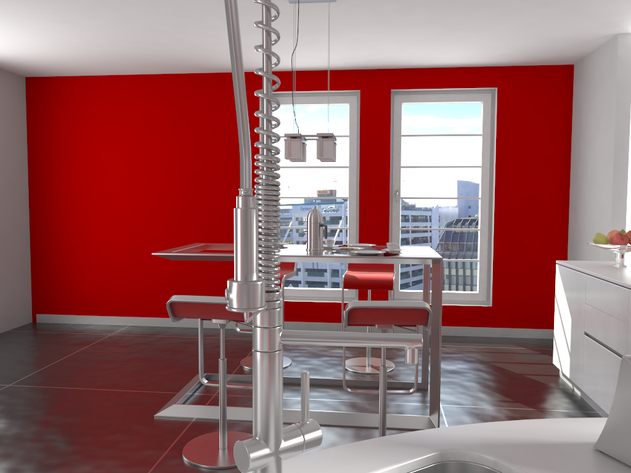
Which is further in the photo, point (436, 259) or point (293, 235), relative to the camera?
point (293, 235)

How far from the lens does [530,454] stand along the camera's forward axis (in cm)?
93

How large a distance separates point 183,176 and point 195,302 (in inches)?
127

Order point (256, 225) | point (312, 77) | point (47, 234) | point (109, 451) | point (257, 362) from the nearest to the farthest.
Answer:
point (256, 225), point (257, 362), point (109, 451), point (312, 77), point (47, 234)

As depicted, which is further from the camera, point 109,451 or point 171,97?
point 171,97

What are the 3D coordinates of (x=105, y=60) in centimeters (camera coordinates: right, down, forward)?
(-193, -162, 502)

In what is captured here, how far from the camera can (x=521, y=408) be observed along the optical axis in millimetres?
3481

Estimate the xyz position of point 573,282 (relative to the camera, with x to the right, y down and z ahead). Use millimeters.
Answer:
(1759, 313, 3727)

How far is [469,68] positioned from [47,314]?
5.02 metres

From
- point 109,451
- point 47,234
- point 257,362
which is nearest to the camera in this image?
point 257,362

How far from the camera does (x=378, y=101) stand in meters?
5.33

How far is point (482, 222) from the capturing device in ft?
17.7

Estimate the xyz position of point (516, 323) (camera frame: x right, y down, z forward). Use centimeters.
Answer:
(195, 85, 531)

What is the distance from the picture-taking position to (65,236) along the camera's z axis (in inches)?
228

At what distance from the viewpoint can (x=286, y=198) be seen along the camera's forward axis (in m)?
5.61

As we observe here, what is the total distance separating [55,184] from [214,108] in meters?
1.88

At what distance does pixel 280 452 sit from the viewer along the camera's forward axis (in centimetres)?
73

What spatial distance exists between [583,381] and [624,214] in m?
1.47

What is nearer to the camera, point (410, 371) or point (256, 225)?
point (256, 225)

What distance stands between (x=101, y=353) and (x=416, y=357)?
4518 millimetres

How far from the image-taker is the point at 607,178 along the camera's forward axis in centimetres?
432

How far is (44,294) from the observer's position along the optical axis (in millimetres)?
5851

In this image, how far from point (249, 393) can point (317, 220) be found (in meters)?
1.29
